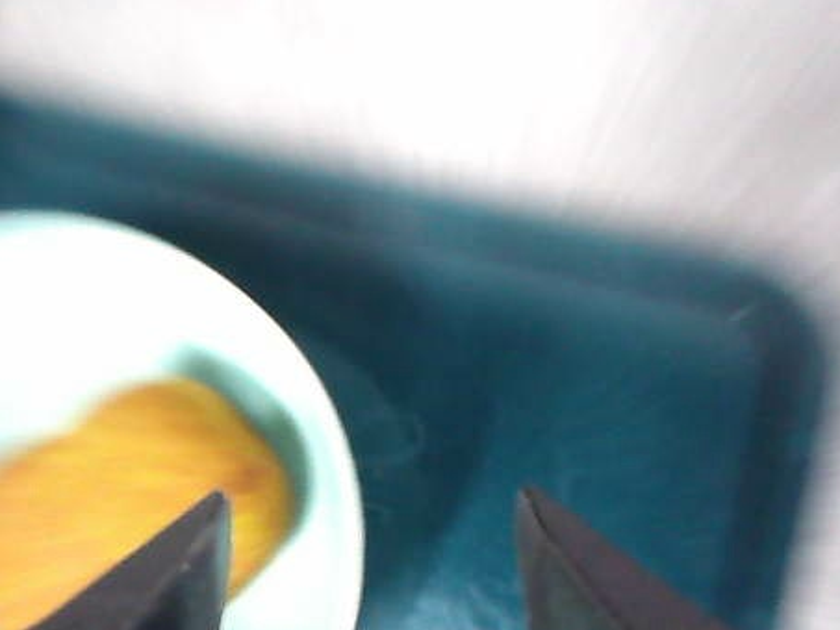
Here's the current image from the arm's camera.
What's the sideways correction so the jaws line up with the orange fruit at x=114, y=497 (m)? No need to be exact.
Left: 0.05m
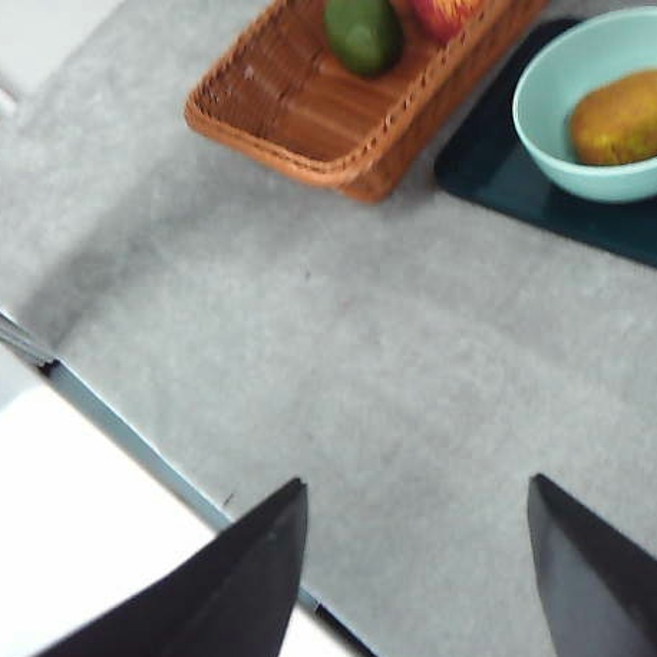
What's the sideways correction so the jaws line up with the brownish-yellow fruit at x=633, y=118 (m)? No need to be exact.
Right: 0.12m
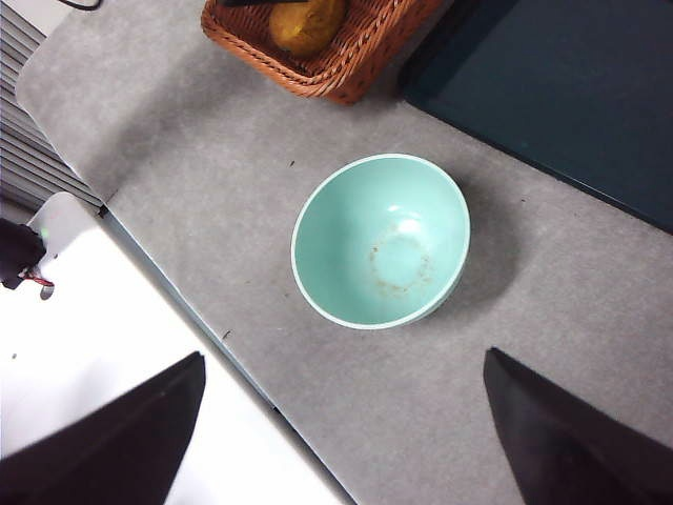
What's the sideways correction so the jaws line up with the golden fruit at x=306, y=23 (m)? No need to be exact.
Left: 0.03m
